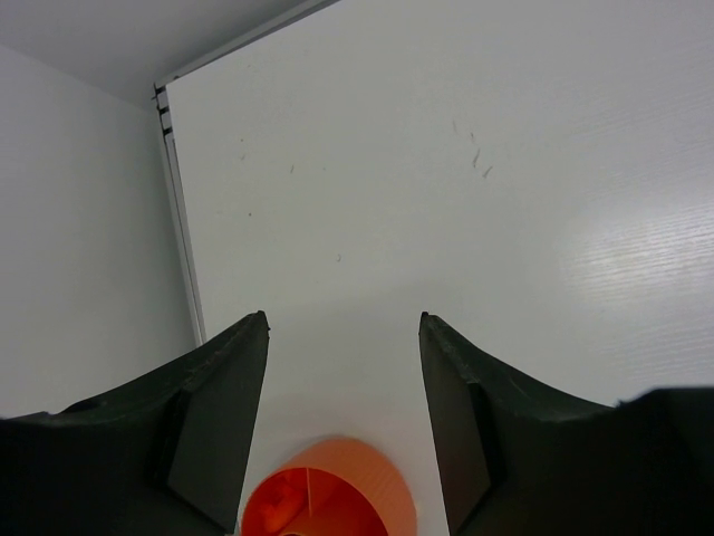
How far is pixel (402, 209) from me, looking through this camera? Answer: 0.44 m.
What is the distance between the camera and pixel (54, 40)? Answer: It's about 0.50 m away.
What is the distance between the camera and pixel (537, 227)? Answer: Pixel (537, 227) sits about 0.40 m away.
